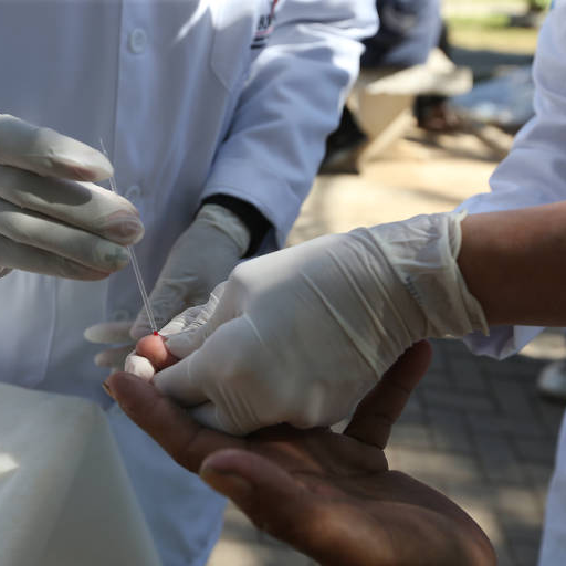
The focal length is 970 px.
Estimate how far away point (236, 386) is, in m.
0.505
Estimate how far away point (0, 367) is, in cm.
73.8
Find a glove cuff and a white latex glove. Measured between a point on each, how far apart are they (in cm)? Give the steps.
Glove cuff: pixel (433, 271), depth ≈ 51.3 cm
White latex glove: pixel (315, 326), depth ≈ 51.4 cm
Offset in the image plane ≈ 6.9 cm
Depth offset = 51.4 - 51.3 = 0.1 cm
Total distance = √(offset in the image plane² + depth offset²) = √(6.9² + 0.1²) = 6.9 cm
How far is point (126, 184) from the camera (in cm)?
69.1
